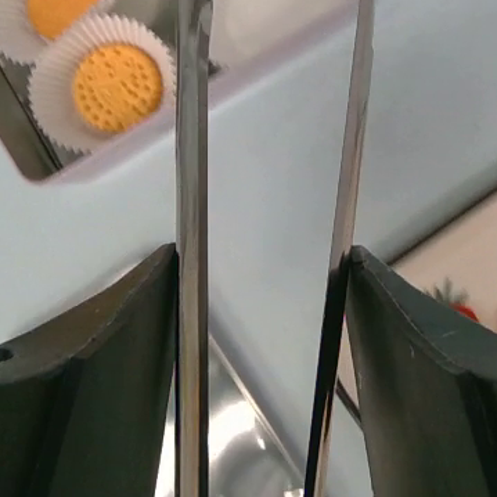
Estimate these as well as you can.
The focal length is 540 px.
- claw tip to the round orange cookie at pixel <116, 85> distance: 6.9 in
